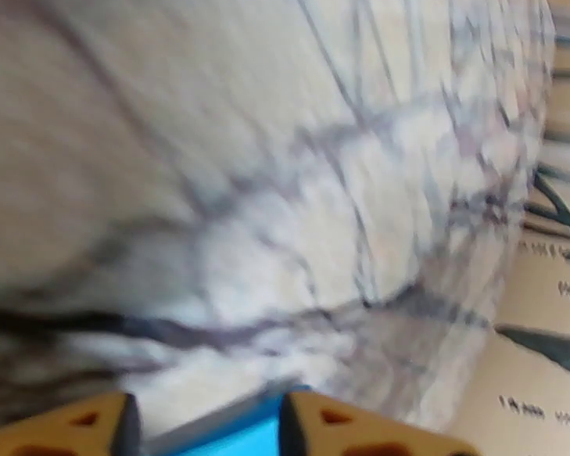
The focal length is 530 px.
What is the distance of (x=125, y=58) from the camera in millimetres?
72

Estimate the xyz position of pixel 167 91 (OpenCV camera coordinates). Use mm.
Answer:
(-19, -22, 82)

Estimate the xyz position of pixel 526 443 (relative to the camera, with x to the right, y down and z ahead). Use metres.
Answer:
(0.388, 0.347, 0.692)

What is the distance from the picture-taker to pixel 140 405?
0.333ft

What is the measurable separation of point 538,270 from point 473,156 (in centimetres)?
49.0

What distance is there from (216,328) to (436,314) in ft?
0.74

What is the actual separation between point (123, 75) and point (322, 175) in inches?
2.72

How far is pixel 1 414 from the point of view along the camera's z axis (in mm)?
72

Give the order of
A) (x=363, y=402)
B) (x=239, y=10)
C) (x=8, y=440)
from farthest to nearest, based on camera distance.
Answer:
(x=363, y=402)
(x=239, y=10)
(x=8, y=440)

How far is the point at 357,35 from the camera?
0.420 ft

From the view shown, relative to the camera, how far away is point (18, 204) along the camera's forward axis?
65mm

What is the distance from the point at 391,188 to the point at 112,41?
124 mm

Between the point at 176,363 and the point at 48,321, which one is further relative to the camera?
the point at 176,363

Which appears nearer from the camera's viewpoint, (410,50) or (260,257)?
(260,257)

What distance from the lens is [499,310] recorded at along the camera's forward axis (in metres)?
0.71

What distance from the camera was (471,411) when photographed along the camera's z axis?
0.74 metres

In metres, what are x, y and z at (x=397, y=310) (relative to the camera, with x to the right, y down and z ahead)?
(0.051, 0.038, 0.231)

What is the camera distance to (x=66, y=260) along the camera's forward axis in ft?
0.25

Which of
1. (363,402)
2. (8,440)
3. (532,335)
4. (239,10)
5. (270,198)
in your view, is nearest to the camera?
(8,440)

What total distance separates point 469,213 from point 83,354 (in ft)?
0.87

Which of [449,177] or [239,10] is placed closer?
[239,10]

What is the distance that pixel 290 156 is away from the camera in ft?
0.39
